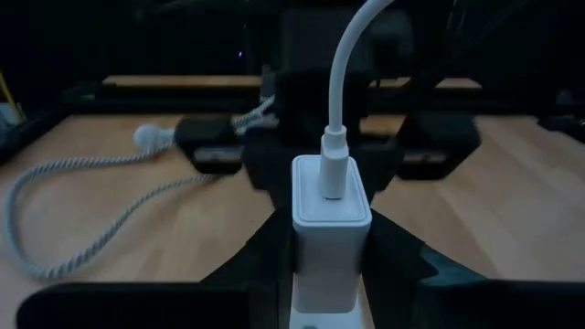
What distance is the white charger block near <331, 196> from the camera at? The white charger block near <331, 196> appears at a camera distance of 0.097 meters.
What distance is point <225, 94> from the camera at? Point <225, 94> appears at a camera distance of 0.490 meters.
What distance is point <516, 277> from the camera at? Point <516, 277> appears at a camera distance of 0.230 meters.
